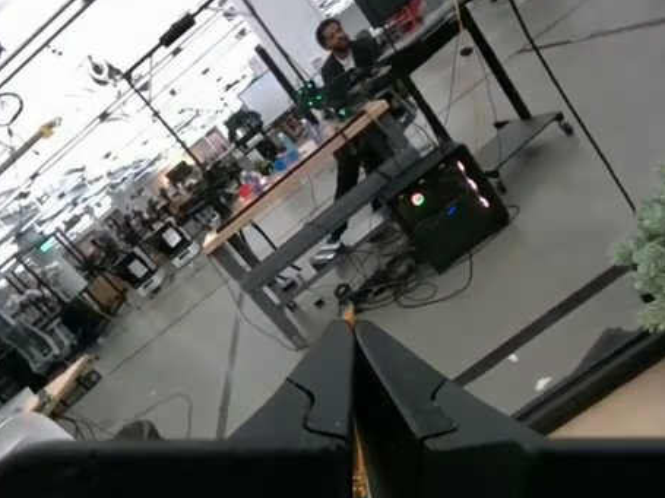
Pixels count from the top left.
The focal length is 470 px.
Between the point at x=421, y=167 and the point at x=506, y=120, the greater distance from the camera belongs to the point at x=506, y=120.
From the lens, the point at x=576, y=451 is about 0.04 m away.
The point at x=195, y=9 is at a depth of 3.80 m.
The estimated depth of the point at x=557, y=156 from the camera is 2.63 m.
The depth at the point at x=312, y=297 is 3.04 m.
The estimated depth of the point at x=117, y=91 from the camera is 4.01 m.
